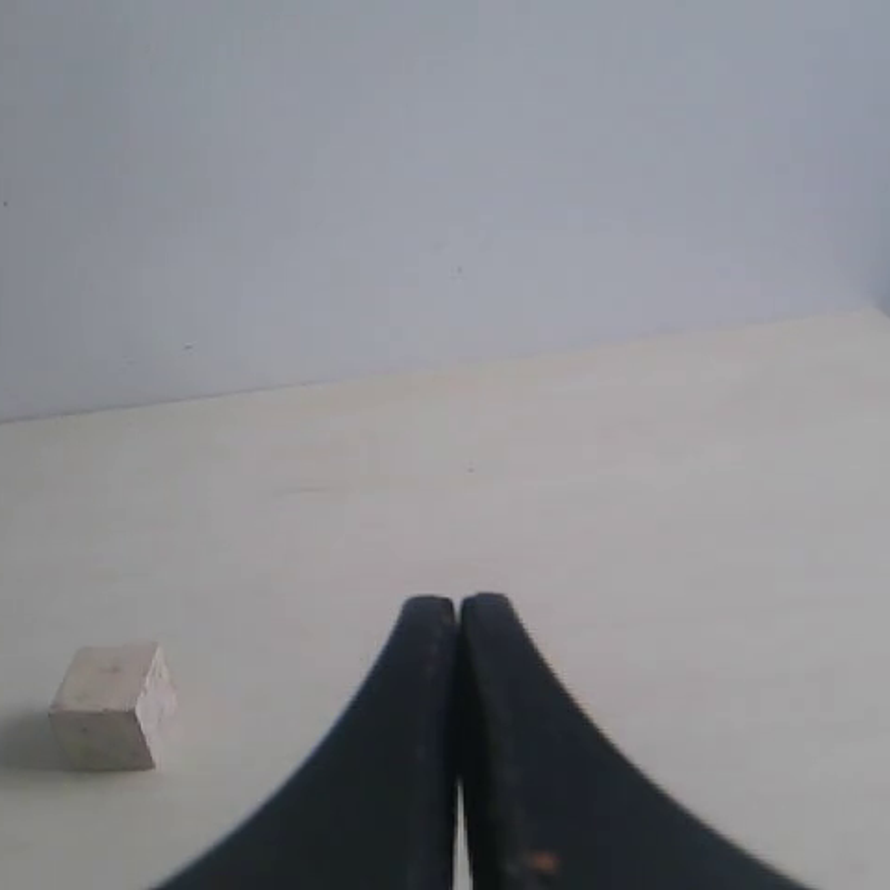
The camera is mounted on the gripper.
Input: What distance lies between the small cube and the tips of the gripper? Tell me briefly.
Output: My estimate: 33.0 cm.
